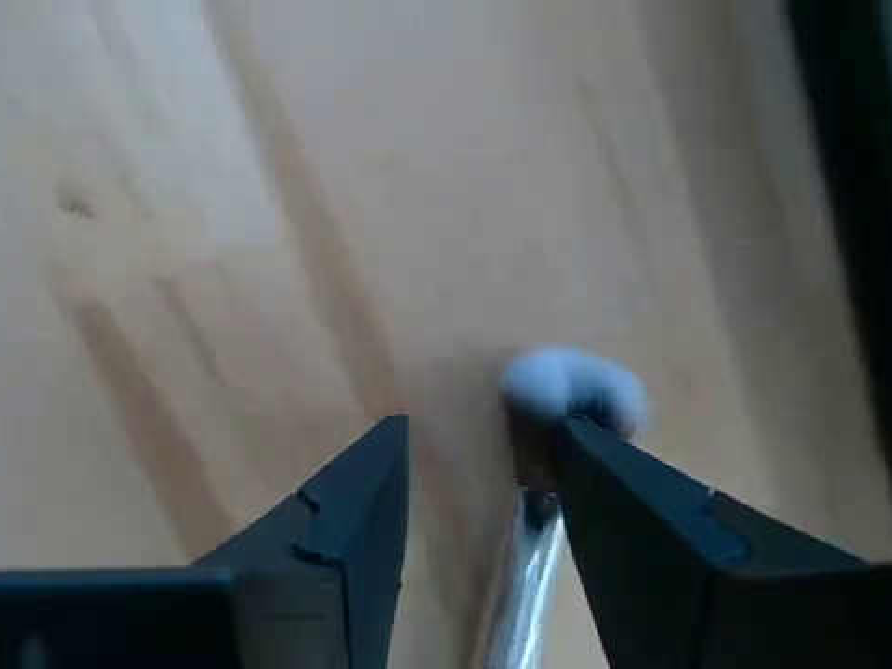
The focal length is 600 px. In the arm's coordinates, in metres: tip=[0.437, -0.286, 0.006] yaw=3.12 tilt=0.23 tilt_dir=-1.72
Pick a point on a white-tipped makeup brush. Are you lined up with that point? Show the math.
White-tipped makeup brush: pixel (567, 393)
Where the gripper would land: (492, 431)
Offset right in the picture: about 0.014 m
Offset up in the picture: about 0.007 m
Picture right, in the arm's axes = (cos(yaw), sin(yaw)) = (cos(3.12), sin(3.12)) = (-1.000, 0.022)
Picture up, in the arm's axes = (-sin(yaw), cos(yaw)) = (-0.022, -1.000)
Move = offset right * picture right + offset up * picture up = 0.014 * (-1.000, 0.022) + 0.007 * (-0.022, -1.000) = (-0.014, -0.007) m
New position = tip + move = (0.437, -0.286) + (-0.014, -0.007) = (0.423, -0.293) m
Length of the move = sqrt((-0.014)^2 + (-0.007)^2) = 0.016 m
Lined up (within 0.02 m)? 0.016 < 0.02, so yes
